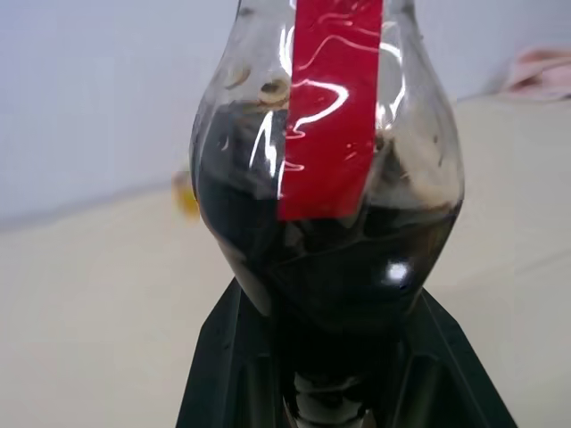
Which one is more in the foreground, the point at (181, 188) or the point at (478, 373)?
the point at (478, 373)

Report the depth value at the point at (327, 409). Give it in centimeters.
7.0 centimetres

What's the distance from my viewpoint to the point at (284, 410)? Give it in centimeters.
6.4 centimetres

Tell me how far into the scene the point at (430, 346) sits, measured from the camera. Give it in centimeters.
6.4 centimetres

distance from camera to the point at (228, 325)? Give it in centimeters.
6.7 centimetres

